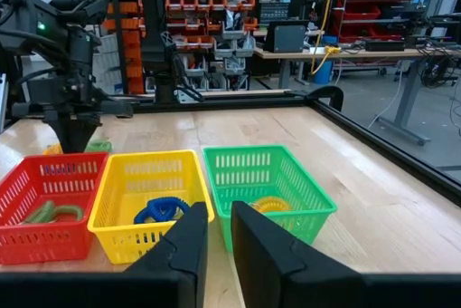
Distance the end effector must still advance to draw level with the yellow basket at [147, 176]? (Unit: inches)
The yellow basket at [147, 176]: 10.2 inches.

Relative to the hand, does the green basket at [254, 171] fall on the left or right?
Right for the green basket at [254, 171].

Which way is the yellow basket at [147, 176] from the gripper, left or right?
Left!

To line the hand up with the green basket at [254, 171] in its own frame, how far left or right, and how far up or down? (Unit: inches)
Aligning the claw with the green basket at [254, 171] in the tool frame takes 3.0 inches to the right and 3.7 inches down.

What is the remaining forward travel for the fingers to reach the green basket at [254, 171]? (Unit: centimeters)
I'd say 27.2 centimeters.

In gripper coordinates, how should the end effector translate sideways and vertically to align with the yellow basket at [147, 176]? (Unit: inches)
Move the gripper 2.6 inches to the left and 3.7 inches down.

